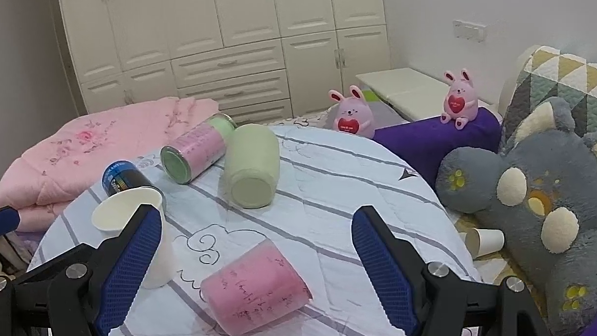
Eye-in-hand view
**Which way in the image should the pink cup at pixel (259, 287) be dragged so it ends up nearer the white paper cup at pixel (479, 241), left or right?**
right

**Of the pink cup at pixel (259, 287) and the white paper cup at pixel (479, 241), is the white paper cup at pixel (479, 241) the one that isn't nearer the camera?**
yes

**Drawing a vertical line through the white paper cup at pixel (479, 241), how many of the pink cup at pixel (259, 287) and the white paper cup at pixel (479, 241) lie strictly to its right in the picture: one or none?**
none

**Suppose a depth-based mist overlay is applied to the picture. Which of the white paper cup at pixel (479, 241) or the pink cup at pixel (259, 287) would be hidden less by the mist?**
the pink cup

